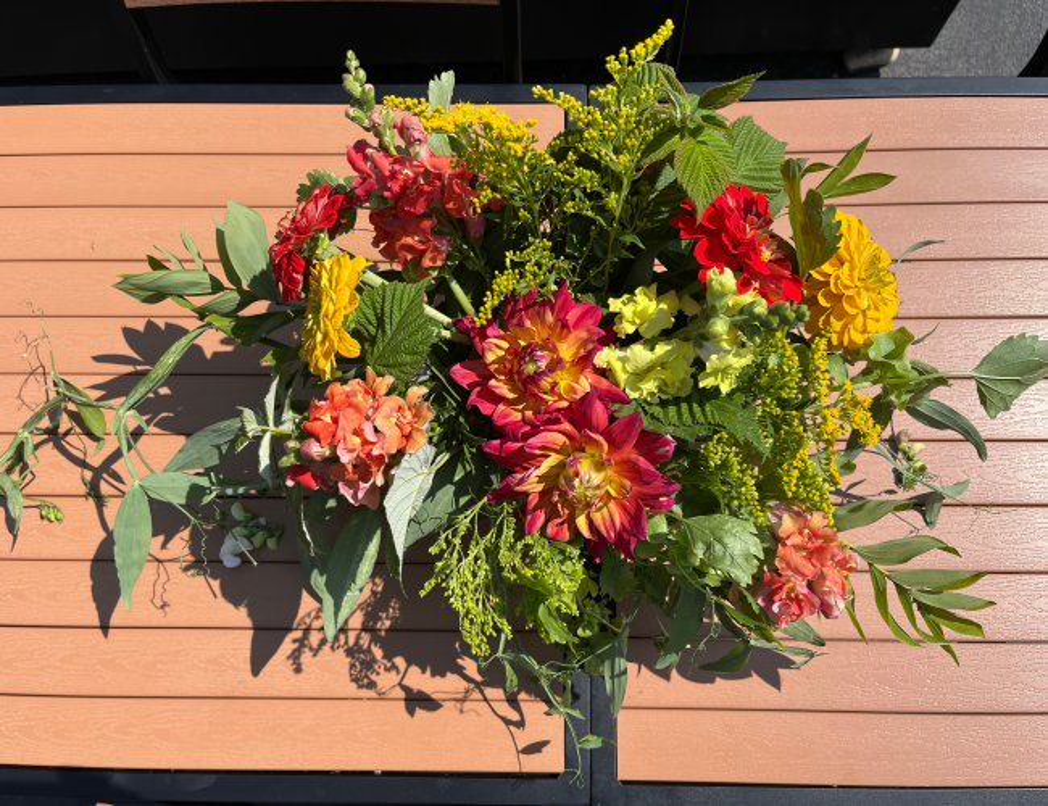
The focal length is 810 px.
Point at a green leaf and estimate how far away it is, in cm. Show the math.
Position in the image: (350, 566)
Edge pixels: (328, 640), (370, 510)
Size in pixels = √((370 − 328)² + (640 − 510)²) = 137 px
Real size ≈ 10.0 cm
Depth = focal length × real size ÷ size in pixels = 810 × 10.0 ÷ 137 = 59.1 cm
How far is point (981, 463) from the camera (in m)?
0.708
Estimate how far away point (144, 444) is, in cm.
73.7
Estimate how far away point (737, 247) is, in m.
0.457
